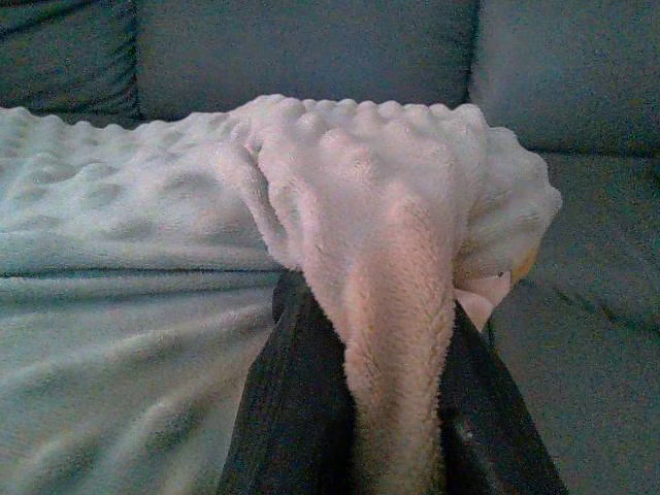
Tell me the distance between the camera and point (x=100, y=167). Measure in inches. A rough figure will do. Don't use digits.
Answer: Five inches.
From where this photo was taken, how far away is point (x=38, y=376) (inches)? A rough figure will do. Don't use digits.
Answer: Three inches.
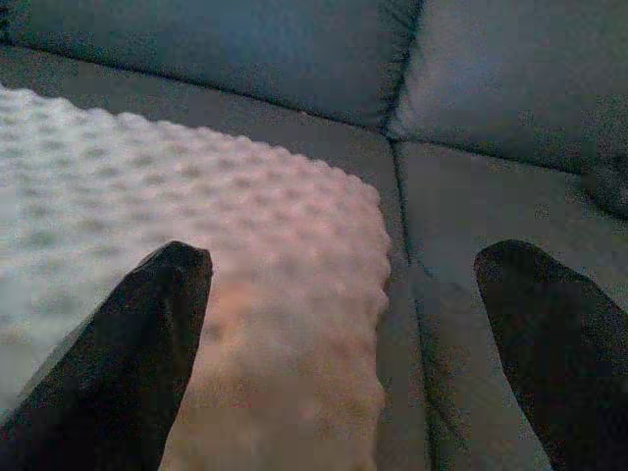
Tell me the distance between the camera and point (x=50, y=287). Measure in inches. A rough figure will do. Don't use digits.
Answer: Five inches.
From where this photo was taken, how far away is point (x=369, y=392) (inches)? A rough figure will do. Don't use digits.
Answer: Six inches.
